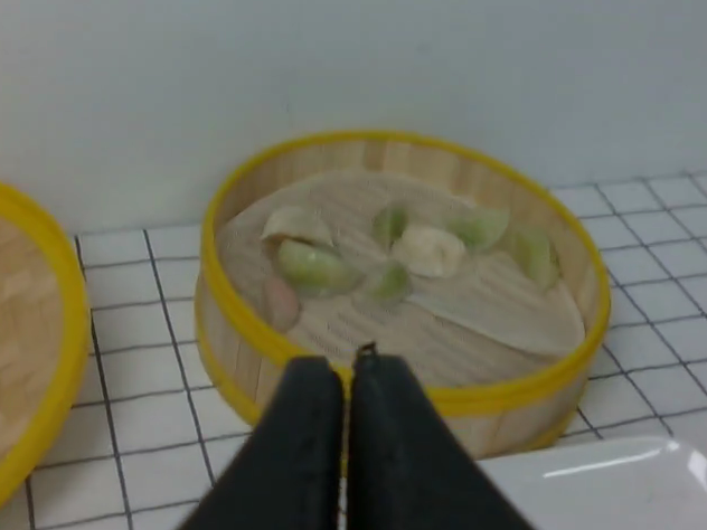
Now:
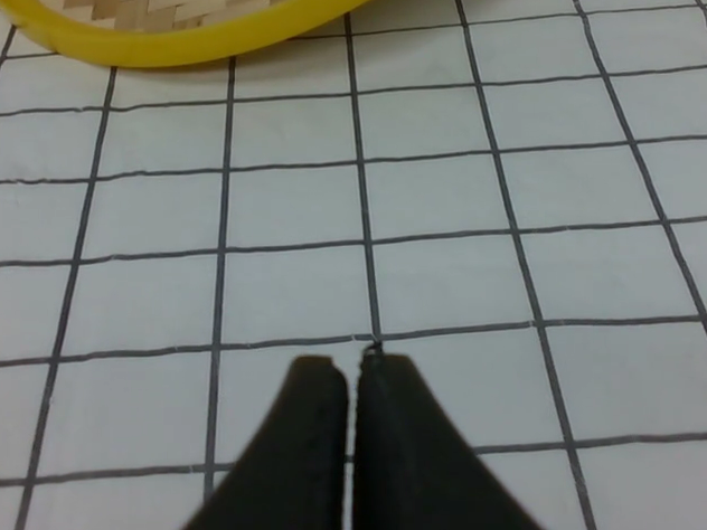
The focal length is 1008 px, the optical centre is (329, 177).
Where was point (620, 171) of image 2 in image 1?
out of view
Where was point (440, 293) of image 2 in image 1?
out of view
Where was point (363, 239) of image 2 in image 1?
out of view
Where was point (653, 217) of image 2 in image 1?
out of view
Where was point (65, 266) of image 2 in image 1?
out of view
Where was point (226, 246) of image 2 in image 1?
out of view
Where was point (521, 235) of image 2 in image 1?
out of view
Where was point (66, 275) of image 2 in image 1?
out of view
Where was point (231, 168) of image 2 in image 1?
out of view
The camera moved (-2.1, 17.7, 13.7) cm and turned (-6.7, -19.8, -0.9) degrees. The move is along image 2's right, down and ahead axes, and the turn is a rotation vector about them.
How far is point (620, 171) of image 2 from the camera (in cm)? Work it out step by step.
In image 1: out of view, so can't triangulate
Depth ~ 34.2 cm
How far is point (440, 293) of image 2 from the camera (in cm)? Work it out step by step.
In image 1: out of view, so can't triangulate
Depth ~ 30.7 cm
